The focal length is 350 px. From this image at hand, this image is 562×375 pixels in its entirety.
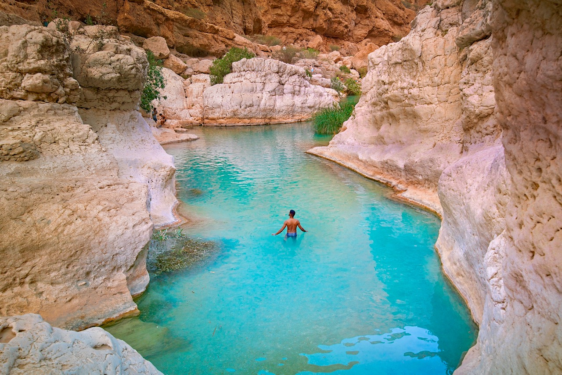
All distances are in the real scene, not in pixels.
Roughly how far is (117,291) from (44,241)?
1161 millimetres

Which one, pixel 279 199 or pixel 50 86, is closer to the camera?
pixel 50 86

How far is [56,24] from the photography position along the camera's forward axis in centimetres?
766

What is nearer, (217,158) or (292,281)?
(292,281)

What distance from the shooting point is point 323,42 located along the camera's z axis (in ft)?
159

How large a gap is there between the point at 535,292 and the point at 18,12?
26.8 meters

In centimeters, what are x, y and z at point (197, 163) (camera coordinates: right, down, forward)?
(-352, -101, 1491)

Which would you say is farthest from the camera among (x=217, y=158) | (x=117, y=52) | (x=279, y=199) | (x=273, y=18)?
(x=273, y=18)

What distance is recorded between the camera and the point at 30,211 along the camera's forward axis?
458 cm

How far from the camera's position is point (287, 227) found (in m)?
7.51

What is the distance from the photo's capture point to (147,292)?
5.62 meters

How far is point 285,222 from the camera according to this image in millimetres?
7367

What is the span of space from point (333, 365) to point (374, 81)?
11.4 metres

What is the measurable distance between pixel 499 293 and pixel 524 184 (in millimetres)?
1039

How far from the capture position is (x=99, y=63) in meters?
7.36

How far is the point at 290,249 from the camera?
283 inches

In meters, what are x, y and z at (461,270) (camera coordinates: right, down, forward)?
(2.84, 1.31, 5.53)

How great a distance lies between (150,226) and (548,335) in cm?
481

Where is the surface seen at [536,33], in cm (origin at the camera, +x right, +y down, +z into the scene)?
(176, -106, 243)

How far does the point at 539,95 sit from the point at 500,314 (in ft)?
6.13

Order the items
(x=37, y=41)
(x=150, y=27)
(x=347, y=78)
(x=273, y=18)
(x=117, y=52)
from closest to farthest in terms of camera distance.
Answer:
(x=37, y=41) → (x=117, y=52) → (x=150, y=27) → (x=347, y=78) → (x=273, y=18)

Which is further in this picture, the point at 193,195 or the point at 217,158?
the point at 217,158

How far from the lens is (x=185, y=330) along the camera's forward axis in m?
4.86
